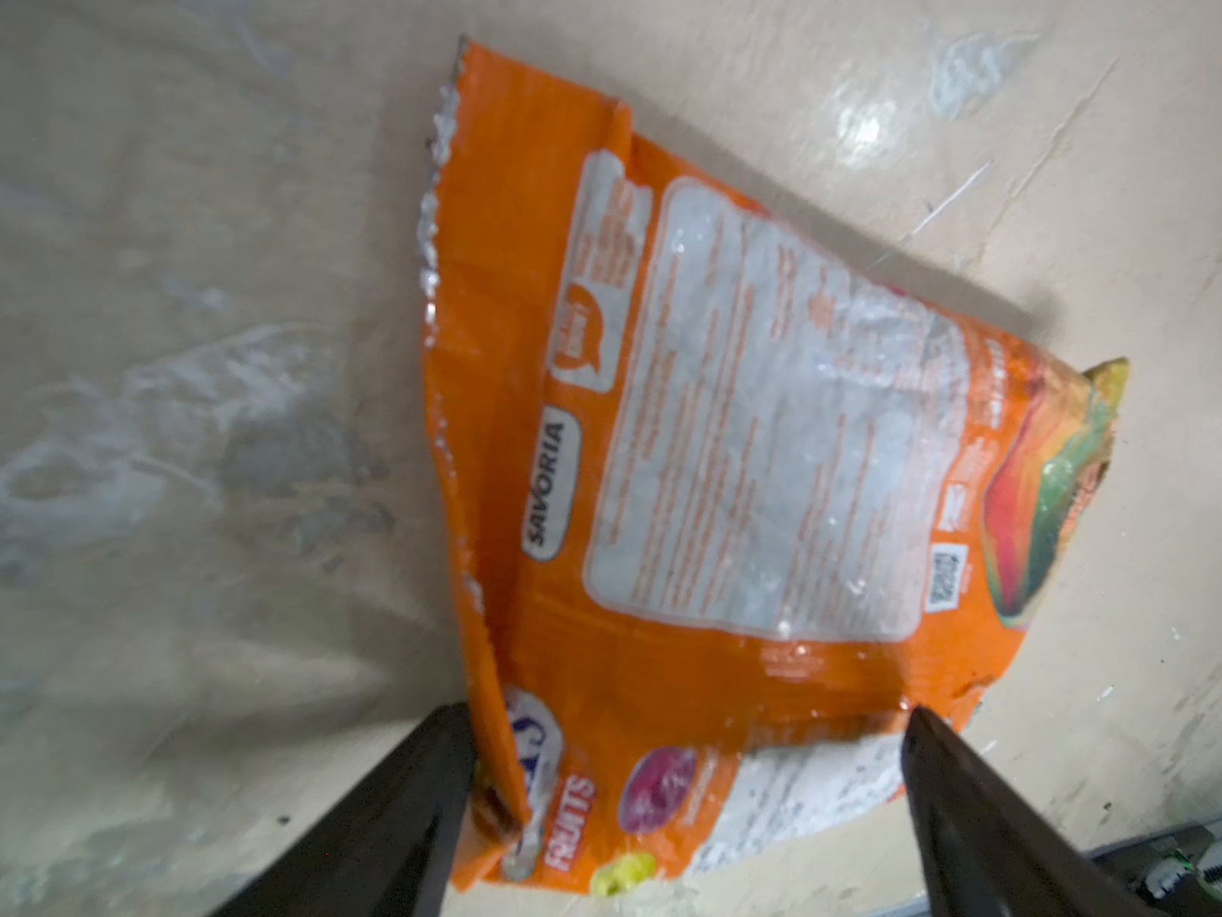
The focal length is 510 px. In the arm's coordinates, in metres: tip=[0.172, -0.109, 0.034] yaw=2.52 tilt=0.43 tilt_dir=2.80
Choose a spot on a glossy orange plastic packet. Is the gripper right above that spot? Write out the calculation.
Glossy orange plastic packet: at (767, 472)
Going straight down, the gripper lands at: (680, 738)
Error right in the image: about 0.012 m
Error up in the image: about 0.050 m
Image right, in the arm's axes = (cos(yaw), sin(yaw)) = (cos(2.52), sin(2.52)) = (-0.813, 0.582)
Image up, in the arm's axes = (-sin(yaw), cos(yaw)) = (-0.582, -0.813)
Move = error right * image right + error up * image up = 0.012 * (-0.813, 0.582) + 0.050 * (-0.582, -0.813) = (-0.039, -0.034) m
Goal = tip + move = (0.172, -0.109) + (-0.039, -0.034) = (0.133, -0.143) m
Distance to move = sqrt((-0.039)^2 + (-0.034)^2) = 0.052 m
Lined up (within 0.02 m)? 0.052 >= 0.02, so no
